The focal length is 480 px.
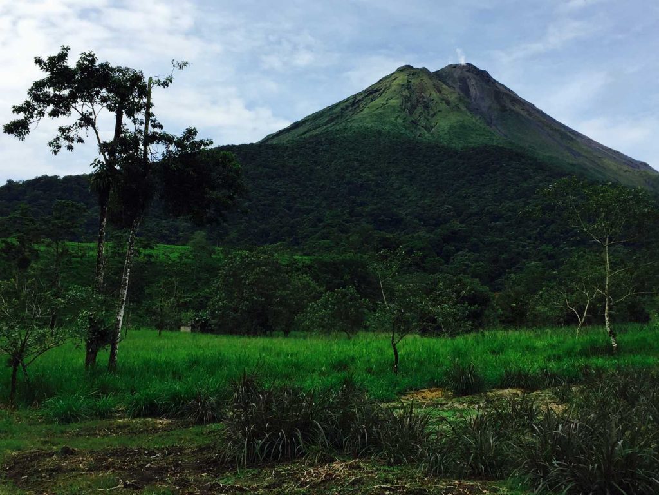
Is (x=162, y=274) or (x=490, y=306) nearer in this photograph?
(x=490, y=306)

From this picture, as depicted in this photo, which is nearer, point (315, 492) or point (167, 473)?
point (315, 492)

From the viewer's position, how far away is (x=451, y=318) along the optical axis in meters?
19.3

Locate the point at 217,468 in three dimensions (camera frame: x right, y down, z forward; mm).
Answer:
(-1321, 2607, 5660)

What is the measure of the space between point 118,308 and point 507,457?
990 centimetres

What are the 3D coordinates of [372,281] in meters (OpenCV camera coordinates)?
(5.50, 4.34, 61.50)

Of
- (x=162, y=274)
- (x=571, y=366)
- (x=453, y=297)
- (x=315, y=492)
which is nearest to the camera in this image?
(x=315, y=492)

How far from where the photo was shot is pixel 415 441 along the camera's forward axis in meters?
5.65

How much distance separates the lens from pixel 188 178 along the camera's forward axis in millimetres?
13266

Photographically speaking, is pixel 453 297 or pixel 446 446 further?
pixel 453 297

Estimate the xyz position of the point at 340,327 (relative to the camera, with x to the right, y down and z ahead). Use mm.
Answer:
(666, 4697, 28281)

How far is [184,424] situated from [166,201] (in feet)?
23.7

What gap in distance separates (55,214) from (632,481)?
31664 millimetres

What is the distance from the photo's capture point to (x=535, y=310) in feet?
88.4

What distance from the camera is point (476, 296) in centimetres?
4031

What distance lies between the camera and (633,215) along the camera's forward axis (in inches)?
621

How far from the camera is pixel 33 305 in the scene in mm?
9914

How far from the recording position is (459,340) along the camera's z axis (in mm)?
17125

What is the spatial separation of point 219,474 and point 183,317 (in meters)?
32.6

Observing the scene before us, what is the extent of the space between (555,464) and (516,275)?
56.0 m

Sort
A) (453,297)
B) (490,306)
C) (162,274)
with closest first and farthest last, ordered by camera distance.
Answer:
(453,297) < (490,306) < (162,274)

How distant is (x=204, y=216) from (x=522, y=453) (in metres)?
11.1

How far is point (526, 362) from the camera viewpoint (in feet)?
45.1
